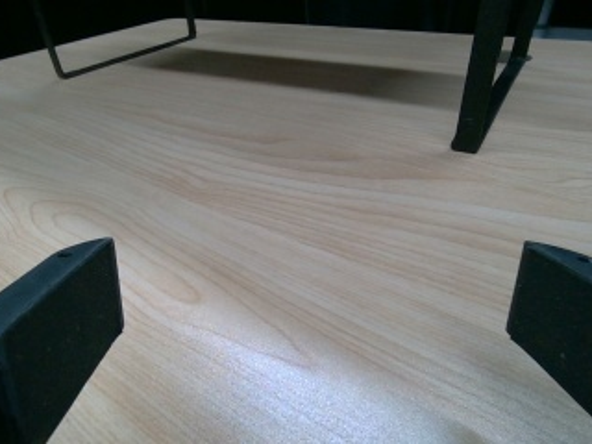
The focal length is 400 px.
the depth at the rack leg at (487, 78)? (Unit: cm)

Seen from the camera, the rack leg at (487, 78) lies at a depth of 28.2cm.

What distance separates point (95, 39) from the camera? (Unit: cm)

The estimated depth of point (95, 39) from the camera is 76.7cm.

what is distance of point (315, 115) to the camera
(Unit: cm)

The camera sees point (315, 115) at a depth of 39.1cm.

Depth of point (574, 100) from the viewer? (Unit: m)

From the lens, point (574, 100) is about 0.391m away.

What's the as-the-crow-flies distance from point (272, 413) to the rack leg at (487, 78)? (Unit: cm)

The Euclidean distance from point (272, 413) to the rack leg at (487, 78) measures 25.7cm.

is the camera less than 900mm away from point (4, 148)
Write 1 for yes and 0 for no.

1

